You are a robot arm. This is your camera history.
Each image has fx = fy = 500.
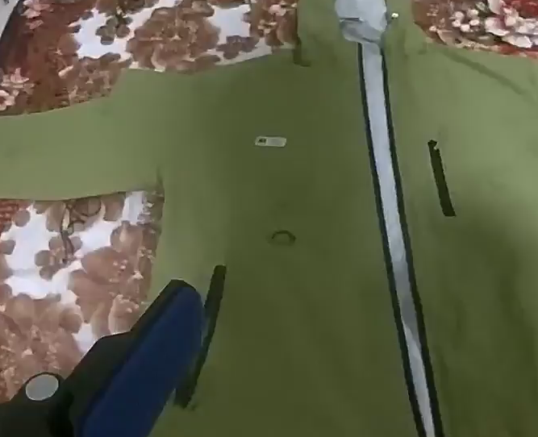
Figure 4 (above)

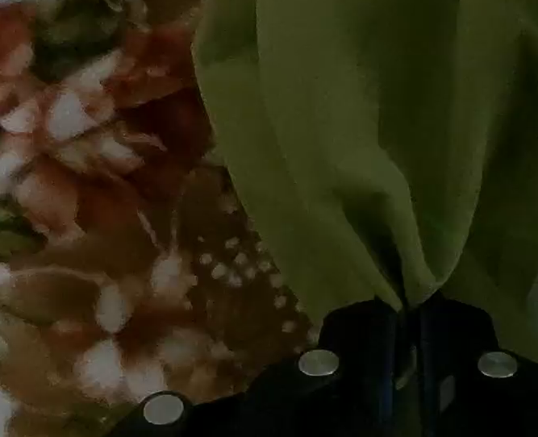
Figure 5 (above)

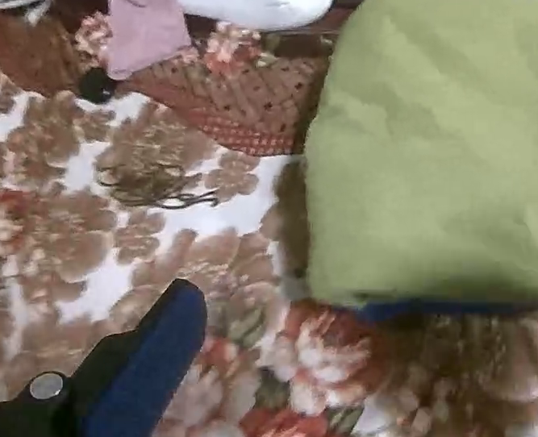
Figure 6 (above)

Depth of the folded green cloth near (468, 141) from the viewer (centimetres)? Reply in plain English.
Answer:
Measured from the camera, the folded green cloth near (468, 141) is 41.6 centimeters away.
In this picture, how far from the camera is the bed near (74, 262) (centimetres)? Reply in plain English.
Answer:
The distance between the lens and the bed near (74, 262) is 67.4 centimeters.
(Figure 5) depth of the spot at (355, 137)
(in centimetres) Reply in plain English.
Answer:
The z-distance from the camera to the spot at (355, 137) is 10.8 centimeters.
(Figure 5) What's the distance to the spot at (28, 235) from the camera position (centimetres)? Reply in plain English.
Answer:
Looking through the camera, the spot at (28, 235) is about 21.1 centimeters away.
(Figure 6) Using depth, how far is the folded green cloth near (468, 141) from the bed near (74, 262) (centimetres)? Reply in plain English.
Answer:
The straight-line distance between the folded green cloth near (468, 141) and the bed near (74, 262) is 54.6 centimeters.
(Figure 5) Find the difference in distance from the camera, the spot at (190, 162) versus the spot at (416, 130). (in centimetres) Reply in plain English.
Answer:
Seen from the camera, the spot at (190, 162) lies further off than the spot at (416, 130) by about 11.2 centimeters.
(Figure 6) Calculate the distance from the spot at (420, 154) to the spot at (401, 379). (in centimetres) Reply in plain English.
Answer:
The spot at (401, 379) lies at a distance from the spot at (420, 154) of about 22.3 centimeters.
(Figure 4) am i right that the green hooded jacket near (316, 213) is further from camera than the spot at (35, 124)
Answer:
No.
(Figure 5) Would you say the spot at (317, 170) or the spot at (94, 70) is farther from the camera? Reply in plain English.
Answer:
As for the spot at (317, 170) and the spot at (94, 70), the farther away is the spot at (94, 70).
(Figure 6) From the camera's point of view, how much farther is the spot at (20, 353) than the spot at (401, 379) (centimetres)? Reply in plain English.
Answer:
Along the optical axis, the spot at (20, 353) is offset behind the spot at (401, 379) by 15.8 centimeters.
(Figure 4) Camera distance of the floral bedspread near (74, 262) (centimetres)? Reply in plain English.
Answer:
The distance between the lens and the floral bedspread near (74, 262) is 71.4 centimeters.
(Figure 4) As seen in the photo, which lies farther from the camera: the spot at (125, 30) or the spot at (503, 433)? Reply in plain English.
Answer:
As for the spot at (125, 30) and the spot at (503, 433), the farther away is the spot at (125, 30).
